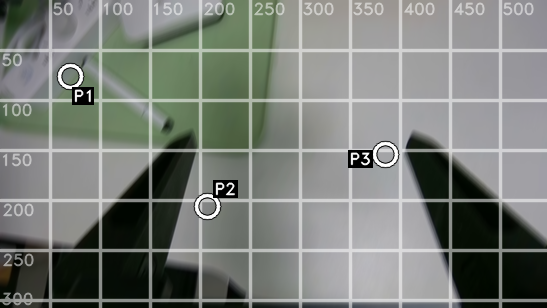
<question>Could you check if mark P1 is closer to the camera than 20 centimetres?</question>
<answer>no</answer>
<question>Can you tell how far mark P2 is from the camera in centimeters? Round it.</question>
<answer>34 centimetres from the camera.</answer>
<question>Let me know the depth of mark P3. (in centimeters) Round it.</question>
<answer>32 centimetres, roughly.</answer>
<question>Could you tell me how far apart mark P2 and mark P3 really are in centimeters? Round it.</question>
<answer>Approximately 22 centimetres.</answer>
